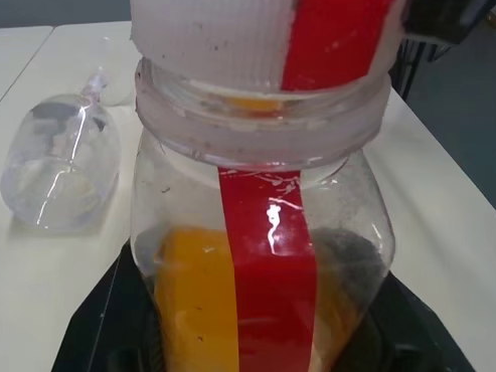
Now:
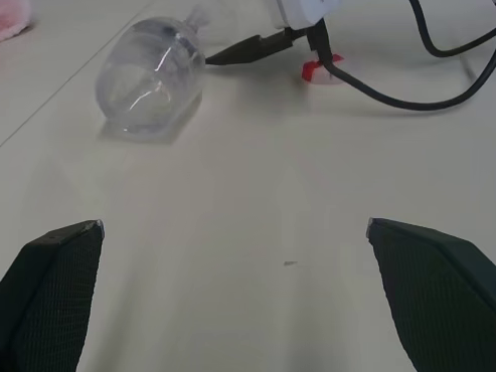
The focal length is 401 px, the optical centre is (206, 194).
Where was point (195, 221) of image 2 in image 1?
hidden
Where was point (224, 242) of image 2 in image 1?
hidden
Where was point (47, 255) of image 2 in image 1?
on the gripper
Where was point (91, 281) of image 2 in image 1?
on the gripper
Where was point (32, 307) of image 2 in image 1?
on the gripper
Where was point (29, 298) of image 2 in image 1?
on the gripper
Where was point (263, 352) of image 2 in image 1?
out of view
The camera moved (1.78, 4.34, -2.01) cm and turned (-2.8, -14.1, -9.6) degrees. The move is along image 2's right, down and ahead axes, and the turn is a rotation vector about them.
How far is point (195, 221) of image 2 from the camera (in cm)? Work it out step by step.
In image 1: hidden, so can't triangulate
Estimated depth ≈ 23.6 cm
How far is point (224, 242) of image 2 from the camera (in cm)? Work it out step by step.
In image 1: hidden, so can't triangulate
Estimated depth ≈ 22.2 cm
